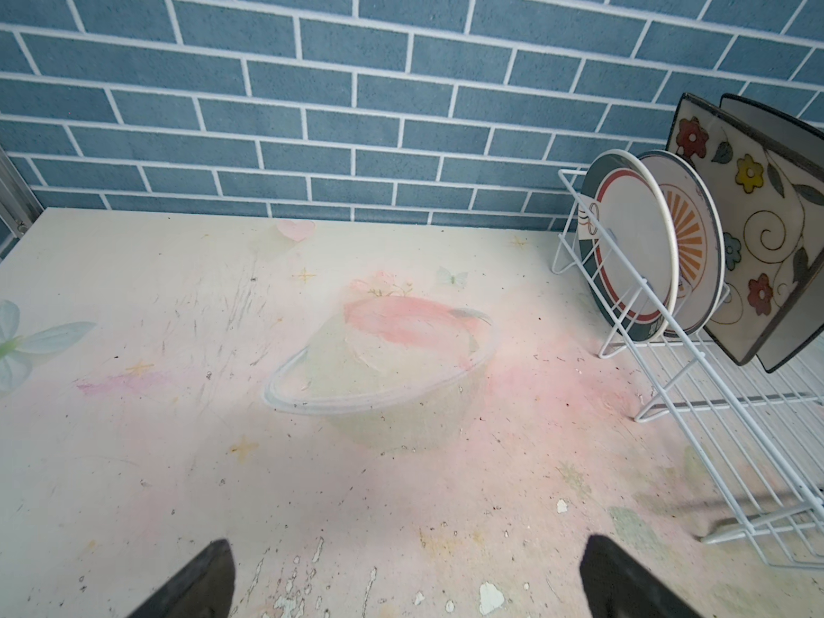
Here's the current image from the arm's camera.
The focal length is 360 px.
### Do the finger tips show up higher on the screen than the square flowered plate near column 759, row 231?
No

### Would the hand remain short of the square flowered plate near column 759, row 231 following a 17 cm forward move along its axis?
Yes

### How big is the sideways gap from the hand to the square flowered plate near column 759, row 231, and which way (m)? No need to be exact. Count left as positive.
-0.33

